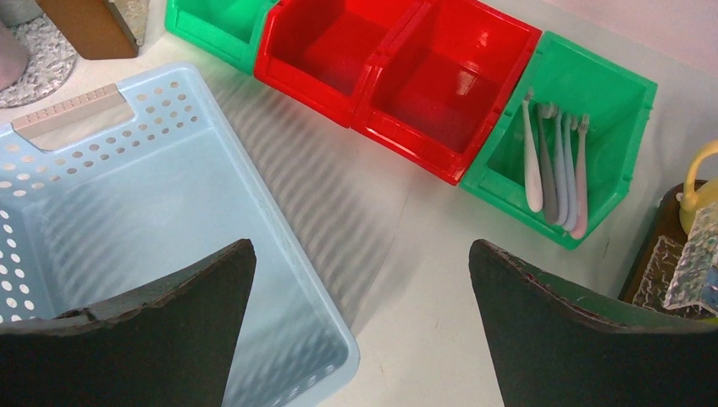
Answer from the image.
Tell me the sideways distance I'd have to cover to line up with the toothbrush at 532,174. Use inches. Number only. Positive means right.
6.1
How far does the toothbrush at 532,174 lie from the point of view of this shot? Use inches. Number only.
13.0
Looking at the gripper, is the green bin at 574,78 off to its left or its right?
right
Forward distance along the approach axis, fingertips to the basket at 128,203? Use inches. Number only.
5.4
Would you need to slide right to line up with the basket at 128,203? Yes or no?
No
